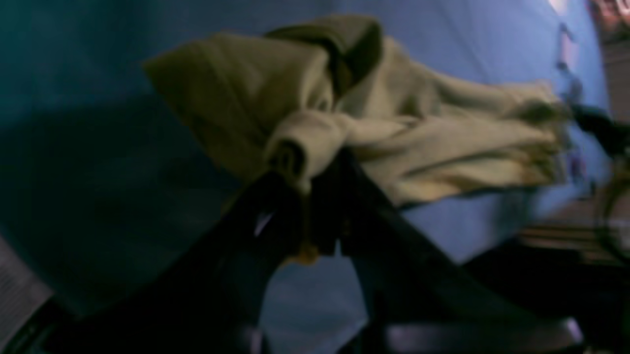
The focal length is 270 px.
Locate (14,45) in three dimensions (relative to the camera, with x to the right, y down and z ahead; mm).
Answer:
(-136, -60, 115)

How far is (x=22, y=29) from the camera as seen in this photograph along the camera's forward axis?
117 millimetres

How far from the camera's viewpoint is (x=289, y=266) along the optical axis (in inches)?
7.48

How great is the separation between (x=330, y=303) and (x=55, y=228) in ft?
0.573

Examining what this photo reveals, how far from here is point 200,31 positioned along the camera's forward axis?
6.26 inches

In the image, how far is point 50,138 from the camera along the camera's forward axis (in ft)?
0.400

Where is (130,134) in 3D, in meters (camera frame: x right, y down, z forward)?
(-0.100, -0.024, 0.139)

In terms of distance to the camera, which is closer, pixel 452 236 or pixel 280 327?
pixel 280 327

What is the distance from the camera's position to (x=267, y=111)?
0.332 ft

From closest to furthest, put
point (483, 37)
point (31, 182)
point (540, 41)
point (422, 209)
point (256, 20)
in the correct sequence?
point (31, 182) → point (256, 20) → point (422, 209) → point (483, 37) → point (540, 41)

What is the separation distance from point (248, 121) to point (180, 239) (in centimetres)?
9.1

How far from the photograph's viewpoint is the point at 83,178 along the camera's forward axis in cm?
12.8

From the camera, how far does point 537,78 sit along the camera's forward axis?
46.5 cm

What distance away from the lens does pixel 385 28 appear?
0.249 meters

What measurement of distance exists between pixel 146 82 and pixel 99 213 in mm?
72

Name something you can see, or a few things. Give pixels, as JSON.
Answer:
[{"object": "t-shirt", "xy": [443, 137]}]

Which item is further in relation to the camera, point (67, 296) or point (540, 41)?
point (540, 41)

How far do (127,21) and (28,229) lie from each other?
0.112 m
